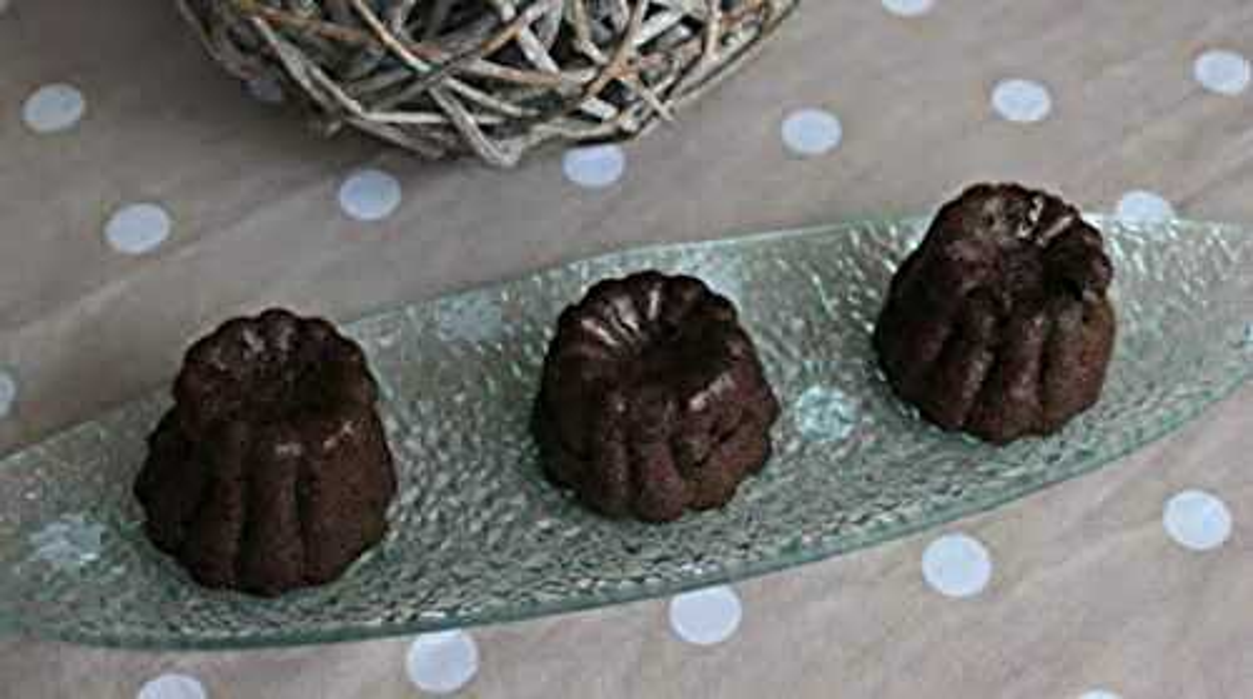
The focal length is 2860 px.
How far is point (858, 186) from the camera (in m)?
0.683
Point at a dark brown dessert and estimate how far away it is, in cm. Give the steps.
Position in the image: (269, 457)
Edges: (239, 587), (301, 319)
Apparent size = √((301 − 239)² + (587 − 319)²) = 275 px
True size ≈ 5.7 cm
Distance from the camera = focal length × true size / apparent size = 2860 × 5.7 / 275 = 59.3 cm
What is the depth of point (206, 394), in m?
0.590
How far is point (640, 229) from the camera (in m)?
0.675
